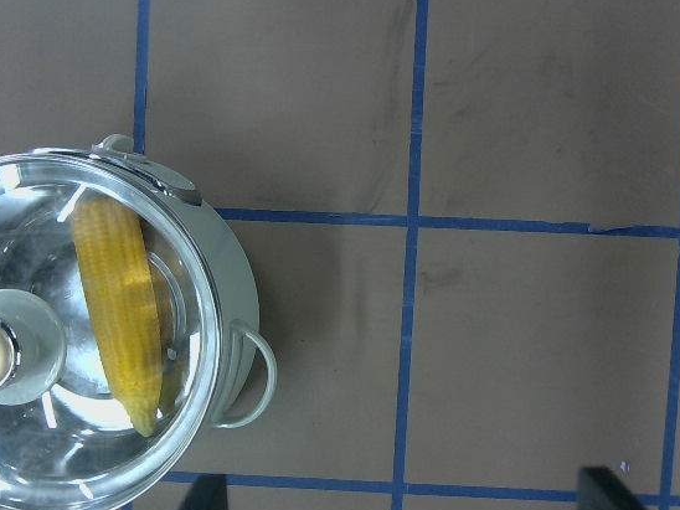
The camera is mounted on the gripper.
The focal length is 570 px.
What's the distance to the corn at [122, 308] from the camera position?
(1) 421 mm (2) 758 mm
(1)
Measure point [299, 303] to the corn at [122, 308], straight line.
(1) 37 mm (2) 74 mm (3) 307 mm (4) 151 mm
(4)
As seen in the photo, which lies farther from the camera: point [340, 103] or the lid at [30, 457]?
(1) the lid at [30, 457] (2) point [340, 103]
(2)
What margin of depth does point [457, 180] have over point [160, 398]?
(1) 145 mm (2) 76 mm
(2)
How far does point [597, 487] lie from the point of view of this shot?
(1) 19 mm (2) 68 mm (3) 131 mm (4) 36 mm
(3)
